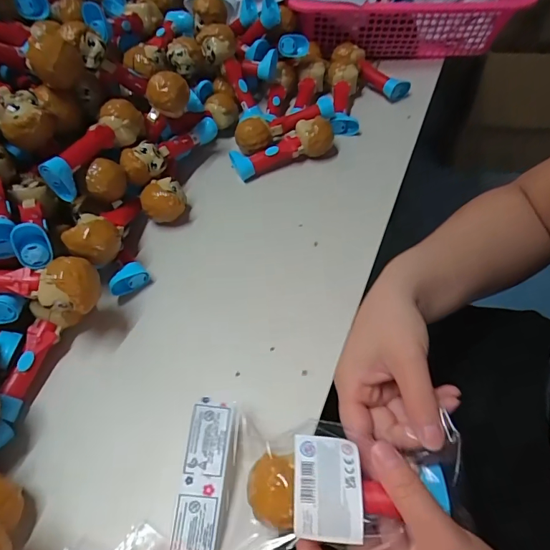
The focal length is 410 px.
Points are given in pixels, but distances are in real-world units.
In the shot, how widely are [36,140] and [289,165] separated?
0.871ft

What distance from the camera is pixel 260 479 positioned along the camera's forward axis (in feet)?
0.867

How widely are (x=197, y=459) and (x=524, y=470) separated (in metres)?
0.298

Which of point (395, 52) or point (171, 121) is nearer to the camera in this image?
point (171, 121)

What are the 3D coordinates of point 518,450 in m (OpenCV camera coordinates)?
(0.226, 0.163, 0.379)

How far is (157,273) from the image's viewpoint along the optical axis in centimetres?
41.3

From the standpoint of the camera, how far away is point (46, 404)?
0.335 meters

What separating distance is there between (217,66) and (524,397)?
0.523m

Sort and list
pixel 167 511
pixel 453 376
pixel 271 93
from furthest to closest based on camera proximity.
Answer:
1. pixel 271 93
2. pixel 453 376
3. pixel 167 511

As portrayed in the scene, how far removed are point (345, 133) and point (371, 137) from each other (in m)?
0.039

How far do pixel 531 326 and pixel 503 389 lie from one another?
0.295ft

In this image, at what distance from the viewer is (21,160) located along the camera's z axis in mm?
402

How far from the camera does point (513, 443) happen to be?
0.383 m

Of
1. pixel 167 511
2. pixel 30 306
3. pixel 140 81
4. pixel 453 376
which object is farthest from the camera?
pixel 140 81

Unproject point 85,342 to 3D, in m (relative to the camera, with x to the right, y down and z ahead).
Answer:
(-0.170, 0.061, 0.367)

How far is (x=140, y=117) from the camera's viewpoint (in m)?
0.426

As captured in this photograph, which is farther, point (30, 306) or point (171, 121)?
point (171, 121)

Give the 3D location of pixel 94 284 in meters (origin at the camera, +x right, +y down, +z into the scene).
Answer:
(-0.146, 0.008, 0.331)

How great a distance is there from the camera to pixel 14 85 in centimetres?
44.4

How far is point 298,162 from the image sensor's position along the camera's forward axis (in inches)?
19.67

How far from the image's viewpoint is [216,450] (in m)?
0.282

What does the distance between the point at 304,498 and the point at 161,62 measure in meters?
0.478

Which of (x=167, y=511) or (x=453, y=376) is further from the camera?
(x=453, y=376)
